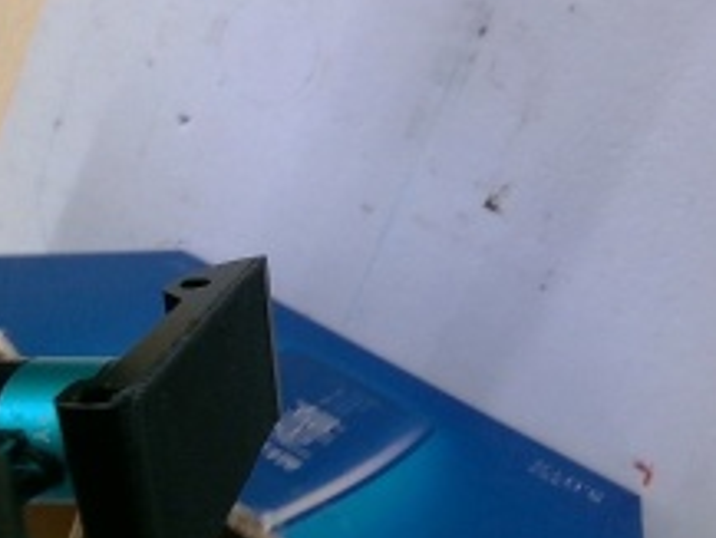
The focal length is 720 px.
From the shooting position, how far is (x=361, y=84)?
33.3 cm

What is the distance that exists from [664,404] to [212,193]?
0.232m

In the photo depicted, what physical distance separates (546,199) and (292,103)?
0.127 metres

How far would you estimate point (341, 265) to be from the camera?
341mm

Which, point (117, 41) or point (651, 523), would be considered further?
point (117, 41)

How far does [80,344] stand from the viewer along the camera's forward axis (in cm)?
21.8

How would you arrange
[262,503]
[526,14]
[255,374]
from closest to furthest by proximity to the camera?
[255,374]
[262,503]
[526,14]

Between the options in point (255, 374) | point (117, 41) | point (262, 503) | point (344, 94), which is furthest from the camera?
point (117, 41)

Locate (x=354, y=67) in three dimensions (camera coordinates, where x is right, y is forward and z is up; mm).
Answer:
(0, 333, 92)

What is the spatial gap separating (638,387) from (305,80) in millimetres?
206

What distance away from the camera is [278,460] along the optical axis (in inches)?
8.31

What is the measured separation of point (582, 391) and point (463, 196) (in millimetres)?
102

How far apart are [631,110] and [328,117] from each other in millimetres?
137

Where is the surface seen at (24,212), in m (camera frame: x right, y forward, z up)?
(-0.166, 0.397, 0.028)

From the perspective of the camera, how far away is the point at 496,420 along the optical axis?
31.6 cm

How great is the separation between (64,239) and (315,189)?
0.448ft

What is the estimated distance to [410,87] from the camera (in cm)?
32.5

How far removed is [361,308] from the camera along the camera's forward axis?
1.111 ft

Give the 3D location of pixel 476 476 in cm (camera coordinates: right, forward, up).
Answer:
(4.3, 25.4, -7.5)

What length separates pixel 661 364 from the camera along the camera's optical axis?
0.961 ft

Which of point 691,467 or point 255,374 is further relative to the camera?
point 691,467

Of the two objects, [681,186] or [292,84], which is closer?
[681,186]

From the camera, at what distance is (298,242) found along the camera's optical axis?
0.347m
